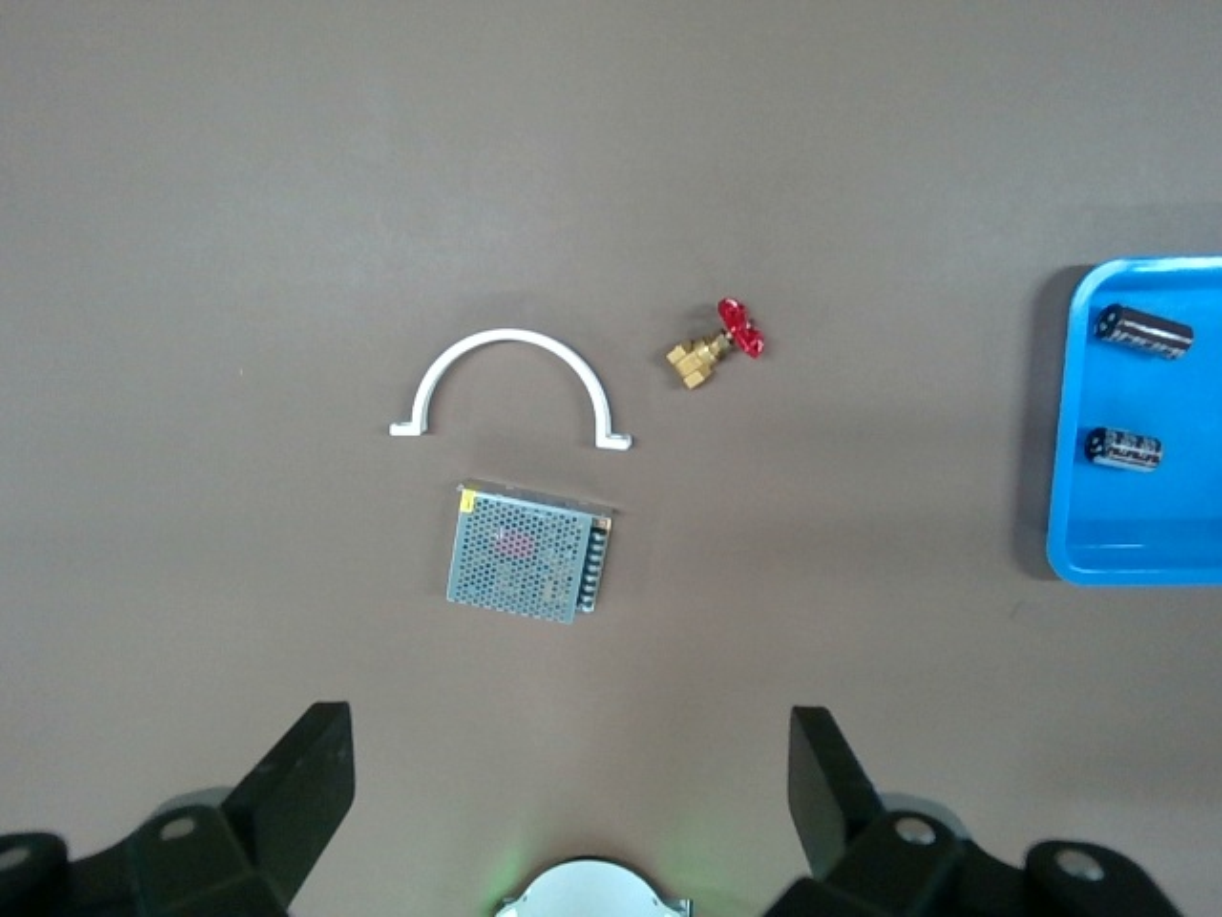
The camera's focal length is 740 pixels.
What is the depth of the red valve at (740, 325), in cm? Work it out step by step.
Physical size ≈ 5.2 cm
Endpoints: (724, 298), (758, 356)
Size in the image = √((758 - 724)² + (356 - 298)²) = 67 px
Depth = focal length × physical size / size in the image = 740 × 5.2 / 67 = 57.4 cm
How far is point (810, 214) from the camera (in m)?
0.590
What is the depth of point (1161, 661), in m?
0.655
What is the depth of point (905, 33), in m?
0.562
